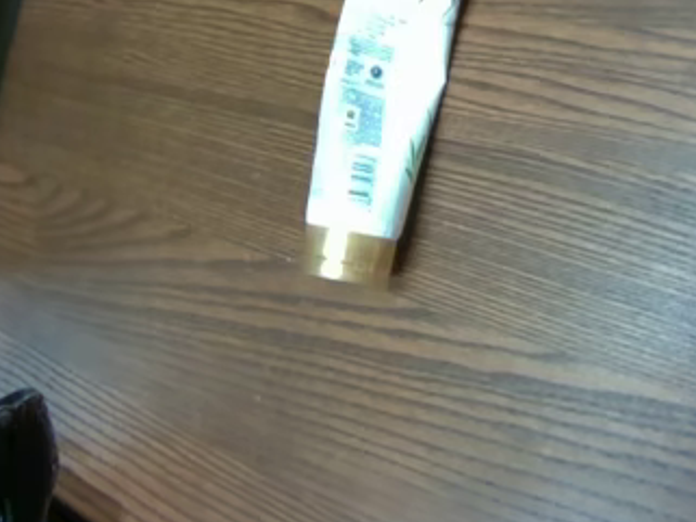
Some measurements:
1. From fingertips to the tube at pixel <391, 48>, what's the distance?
294mm
